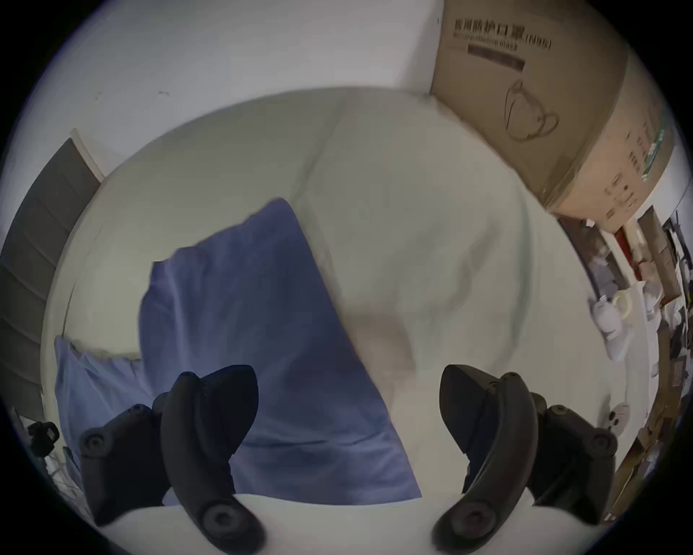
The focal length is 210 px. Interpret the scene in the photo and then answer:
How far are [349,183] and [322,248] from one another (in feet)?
0.279

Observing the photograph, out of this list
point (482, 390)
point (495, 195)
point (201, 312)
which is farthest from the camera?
point (495, 195)

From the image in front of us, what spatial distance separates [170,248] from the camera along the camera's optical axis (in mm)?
167

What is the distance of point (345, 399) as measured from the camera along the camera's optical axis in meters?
0.110

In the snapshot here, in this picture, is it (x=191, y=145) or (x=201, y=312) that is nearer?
(x=201, y=312)

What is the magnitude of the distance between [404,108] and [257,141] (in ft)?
1.011

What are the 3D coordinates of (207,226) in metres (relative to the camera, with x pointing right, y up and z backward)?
(-0.143, 0.053, -0.177)

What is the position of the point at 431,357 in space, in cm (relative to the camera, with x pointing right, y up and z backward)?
(5.6, -5.2, -12.0)

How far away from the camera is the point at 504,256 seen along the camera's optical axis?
15.6 cm

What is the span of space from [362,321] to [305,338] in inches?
1.53

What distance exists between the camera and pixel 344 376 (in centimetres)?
11.6

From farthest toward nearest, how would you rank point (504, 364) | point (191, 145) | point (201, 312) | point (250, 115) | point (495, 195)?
point (250, 115) > point (191, 145) > point (495, 195) > point (201, 312) > point (504, 364)

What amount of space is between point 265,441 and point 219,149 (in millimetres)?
393

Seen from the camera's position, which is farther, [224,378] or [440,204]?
[440,204]

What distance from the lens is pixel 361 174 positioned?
20.4 centimetres

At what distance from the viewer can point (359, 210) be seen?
178 mm

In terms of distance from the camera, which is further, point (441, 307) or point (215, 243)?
point (215, 243)

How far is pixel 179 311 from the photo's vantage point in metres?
0.135

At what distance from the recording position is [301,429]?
3.95 inches

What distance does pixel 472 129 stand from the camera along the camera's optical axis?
0.304 meters

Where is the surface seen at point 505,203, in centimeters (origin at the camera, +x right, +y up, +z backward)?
(19.6, 9.2, -19.3)

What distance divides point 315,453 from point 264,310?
100 millimetres

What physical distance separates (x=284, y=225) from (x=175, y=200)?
0.193 meters
